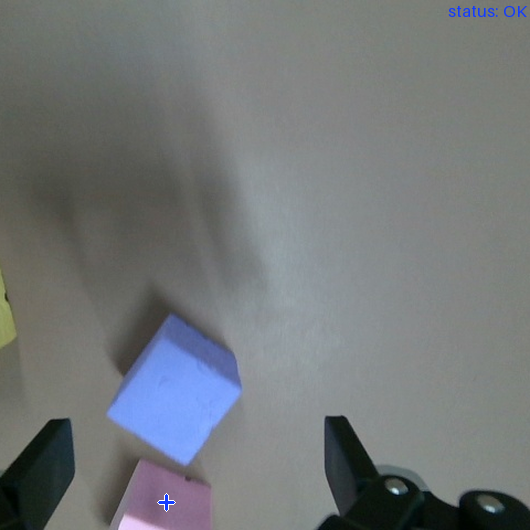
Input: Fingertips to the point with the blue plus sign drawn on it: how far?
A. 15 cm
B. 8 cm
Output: A
